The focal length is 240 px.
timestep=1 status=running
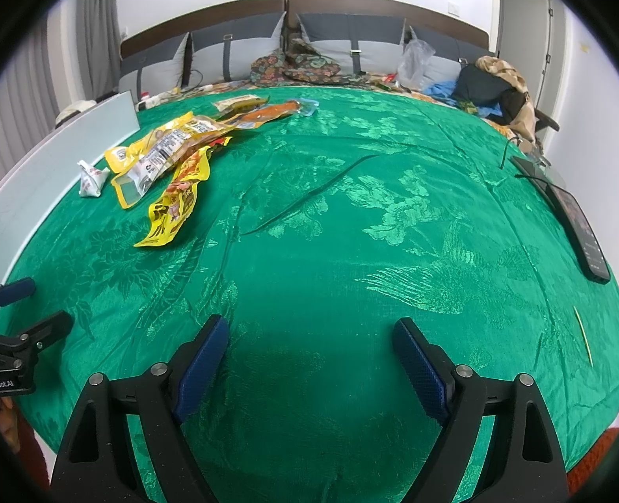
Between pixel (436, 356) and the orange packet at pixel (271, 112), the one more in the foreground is pixel (436, 356).
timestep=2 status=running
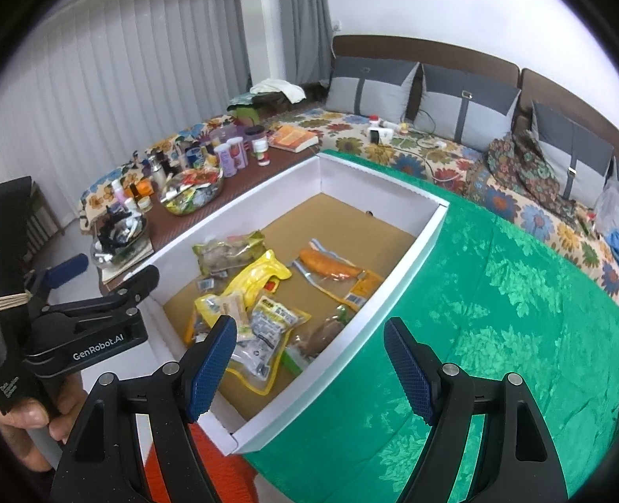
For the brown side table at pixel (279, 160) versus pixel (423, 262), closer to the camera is pixel (423, 262).
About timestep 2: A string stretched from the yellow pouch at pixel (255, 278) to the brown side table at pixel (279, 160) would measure 66.3 centimeters.
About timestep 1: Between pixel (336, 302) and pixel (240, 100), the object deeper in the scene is pixel (240, 100).
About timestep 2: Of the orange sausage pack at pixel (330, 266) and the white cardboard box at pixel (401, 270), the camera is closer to the white cardboard box.
